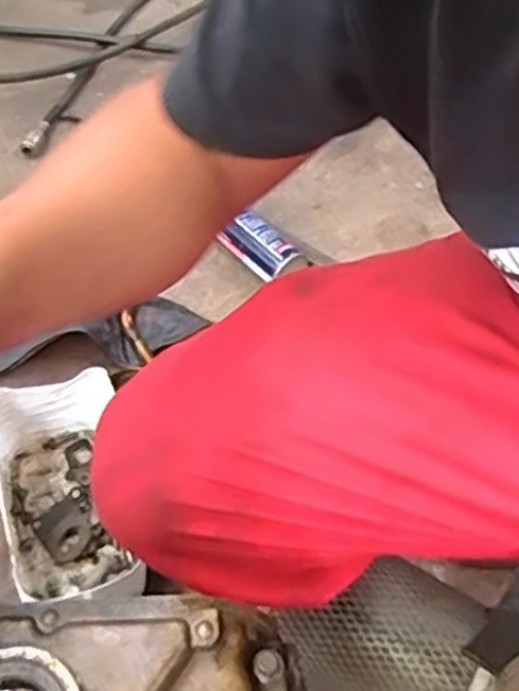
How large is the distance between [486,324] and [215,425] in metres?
0.174

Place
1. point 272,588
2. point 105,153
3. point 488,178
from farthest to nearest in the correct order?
1. point 272,588
2. point 105,153
3. point 488,178

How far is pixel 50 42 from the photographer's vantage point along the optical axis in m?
1.274

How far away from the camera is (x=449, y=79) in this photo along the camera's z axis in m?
0.310

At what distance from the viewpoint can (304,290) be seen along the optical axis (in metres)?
0.500

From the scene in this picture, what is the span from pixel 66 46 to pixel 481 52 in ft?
3.729

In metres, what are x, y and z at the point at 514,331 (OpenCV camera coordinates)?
(0.149, -0.009, 0.462)

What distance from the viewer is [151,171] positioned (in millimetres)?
378

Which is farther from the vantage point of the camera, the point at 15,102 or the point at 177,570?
the point at 15,102

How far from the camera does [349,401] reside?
430mm

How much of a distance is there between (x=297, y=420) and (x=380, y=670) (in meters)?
0.269

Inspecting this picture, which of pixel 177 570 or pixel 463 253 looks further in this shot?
pixel 463 253

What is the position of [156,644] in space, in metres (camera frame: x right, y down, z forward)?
(-0.041, 0.117, 0.299)

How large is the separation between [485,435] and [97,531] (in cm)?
44.3

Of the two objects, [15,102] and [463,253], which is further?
[15,102]

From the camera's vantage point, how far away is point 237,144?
38.2 cm

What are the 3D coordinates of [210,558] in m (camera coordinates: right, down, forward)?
(-0.030, 0.125, 0.452)

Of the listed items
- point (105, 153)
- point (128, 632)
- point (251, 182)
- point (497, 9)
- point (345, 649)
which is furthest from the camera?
point (345, 649)

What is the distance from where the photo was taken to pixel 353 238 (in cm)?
103.4

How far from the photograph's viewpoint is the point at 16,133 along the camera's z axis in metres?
1.148

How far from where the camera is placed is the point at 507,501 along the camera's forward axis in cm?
39.5

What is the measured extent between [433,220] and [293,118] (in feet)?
2.411

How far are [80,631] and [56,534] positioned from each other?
44.1cm
